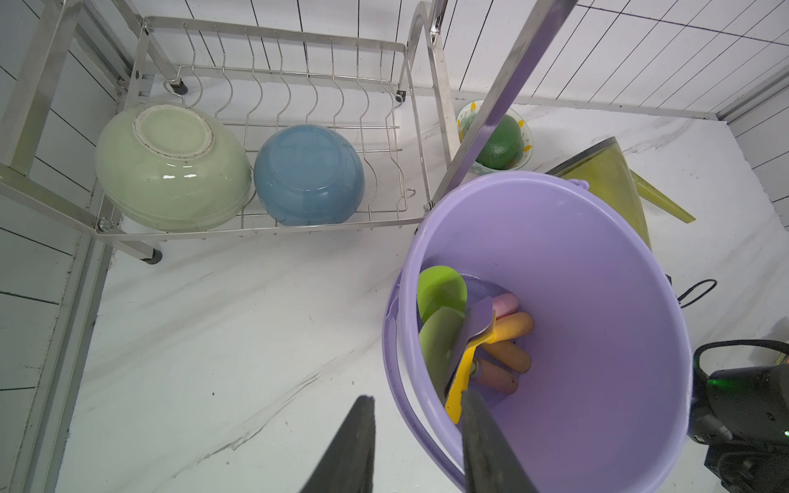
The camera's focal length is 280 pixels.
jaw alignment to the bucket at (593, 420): 15 centimetres to the right / 13 centimetres down
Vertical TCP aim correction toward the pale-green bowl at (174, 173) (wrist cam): up
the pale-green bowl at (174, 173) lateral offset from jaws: 19 centimetres to the left
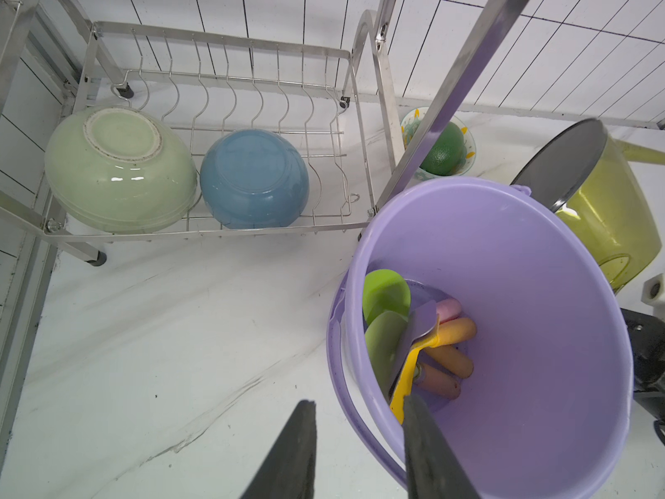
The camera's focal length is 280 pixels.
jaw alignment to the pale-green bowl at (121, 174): 18 centimetres to the left / 4 centimetres up
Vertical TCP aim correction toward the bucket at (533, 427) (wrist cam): down
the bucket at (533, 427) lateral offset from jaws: 15 centimetres to the right
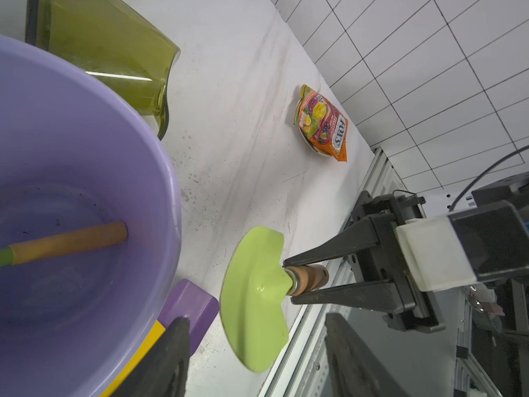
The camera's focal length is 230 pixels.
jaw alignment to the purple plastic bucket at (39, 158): 20 centimetres to the left / 2 centimetres up
